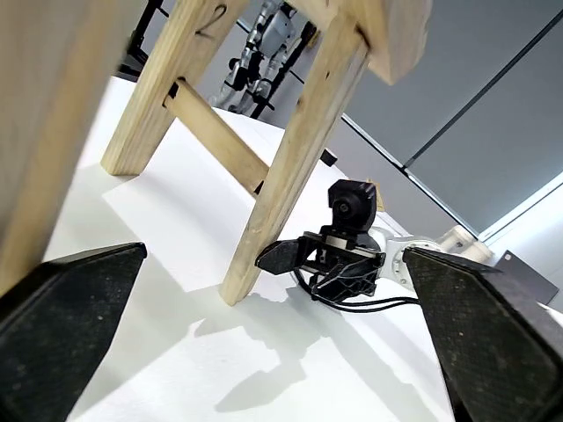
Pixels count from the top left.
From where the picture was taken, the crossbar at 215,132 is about 240 mm away.
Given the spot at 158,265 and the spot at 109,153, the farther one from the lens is the spot at 109,153.
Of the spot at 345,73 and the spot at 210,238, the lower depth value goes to the spot at 345,73.
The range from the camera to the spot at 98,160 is 266 mm.
